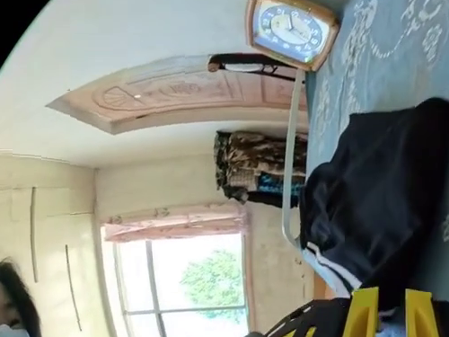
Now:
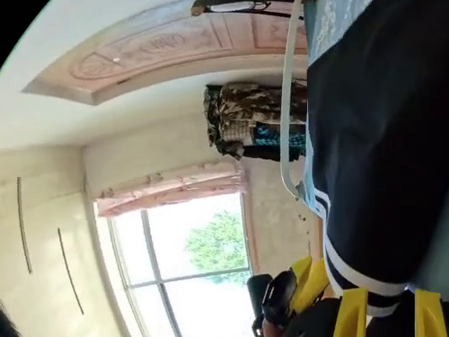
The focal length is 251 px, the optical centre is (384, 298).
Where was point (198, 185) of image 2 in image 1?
[202, 224]
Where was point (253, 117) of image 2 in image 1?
[258, 166]
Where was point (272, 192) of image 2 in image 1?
[272, 236]
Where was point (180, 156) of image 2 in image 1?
[187, 194]
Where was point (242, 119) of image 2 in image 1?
[248, 167]
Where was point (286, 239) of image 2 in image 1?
[282, 281]
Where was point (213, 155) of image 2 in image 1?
[219, 197]
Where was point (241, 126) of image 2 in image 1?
[246, 173]
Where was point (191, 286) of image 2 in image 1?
[186, 318]
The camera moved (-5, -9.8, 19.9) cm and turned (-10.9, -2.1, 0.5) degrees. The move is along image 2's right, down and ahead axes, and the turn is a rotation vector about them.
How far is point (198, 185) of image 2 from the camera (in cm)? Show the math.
Same point in image 1: (202, 224)
Lens distortion: too large to triangulate
Estimated depth ≈ 236.5 cm
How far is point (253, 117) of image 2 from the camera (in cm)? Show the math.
Same point in image 1: (258, 166)
Lens distortion: too large to triangulate
Estimated depth ≈ 160.7 cm
